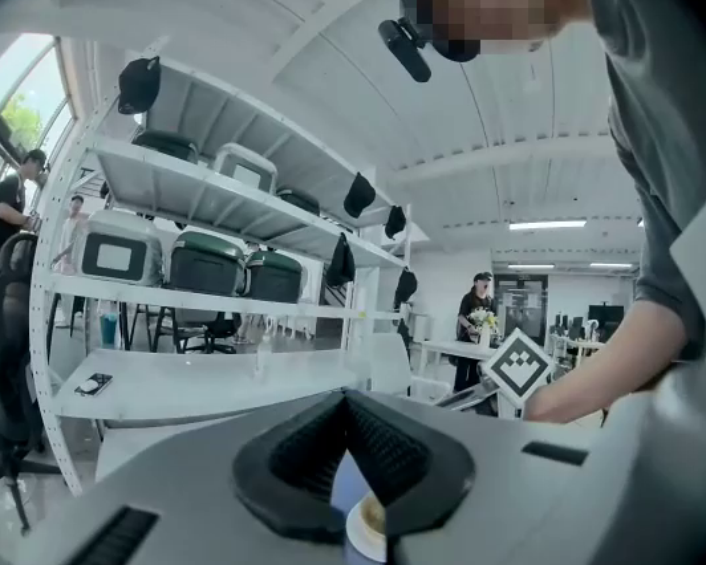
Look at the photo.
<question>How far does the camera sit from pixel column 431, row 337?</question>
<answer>The camera is 472.6 cm from pixel column 431, row 337.</answer>
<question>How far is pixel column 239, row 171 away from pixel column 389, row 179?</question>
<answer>approx 241.3 cm</answer>
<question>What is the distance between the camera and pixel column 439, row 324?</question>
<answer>468.3 cm.</answer>
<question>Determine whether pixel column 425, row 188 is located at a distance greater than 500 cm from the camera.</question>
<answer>no</answer>
